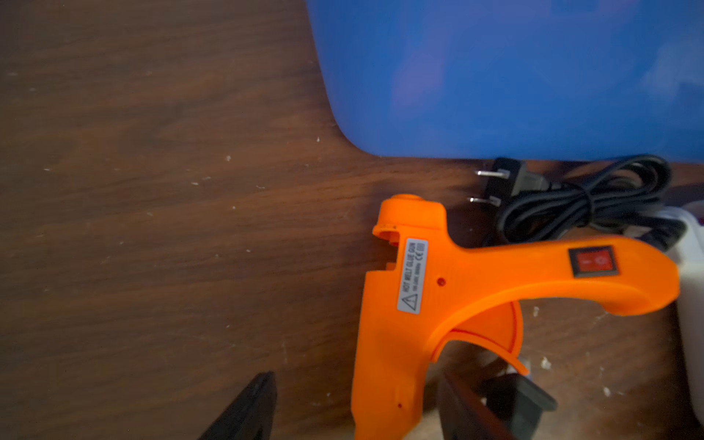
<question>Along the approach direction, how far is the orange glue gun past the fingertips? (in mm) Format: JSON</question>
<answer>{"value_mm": 13}</answer>
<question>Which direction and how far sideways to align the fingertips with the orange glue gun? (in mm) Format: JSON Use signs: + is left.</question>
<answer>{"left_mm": -36}</answer>
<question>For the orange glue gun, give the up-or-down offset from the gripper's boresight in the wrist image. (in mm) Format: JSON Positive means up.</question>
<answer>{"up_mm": 26}</answer>
